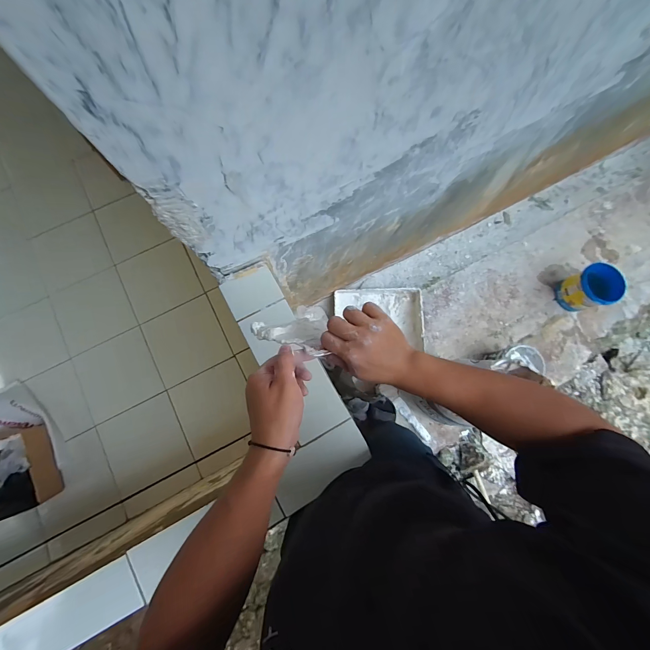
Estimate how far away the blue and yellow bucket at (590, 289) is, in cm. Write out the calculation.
Edge pixels: (554, 293), (625, 280)
True size ≈ 29.4 cm
Apparent size = √((625 − 554)² + (293 − 280)²) = 72 px
Focal length ≈ 300 px
Distance = focal length × true size ÷ apparent size = 300 × 29.4 ÷ 72 = 122.5 cm
